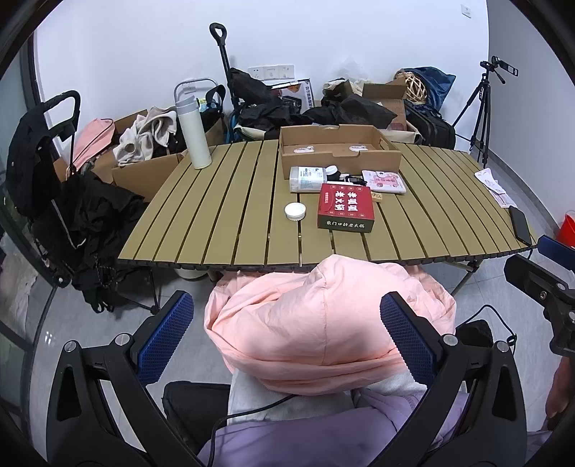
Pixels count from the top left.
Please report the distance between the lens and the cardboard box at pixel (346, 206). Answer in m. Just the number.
0.410
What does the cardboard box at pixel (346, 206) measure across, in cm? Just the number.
10.5
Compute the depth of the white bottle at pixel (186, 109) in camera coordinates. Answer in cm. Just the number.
49.4
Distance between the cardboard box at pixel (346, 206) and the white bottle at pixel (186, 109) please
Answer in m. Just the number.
0.482
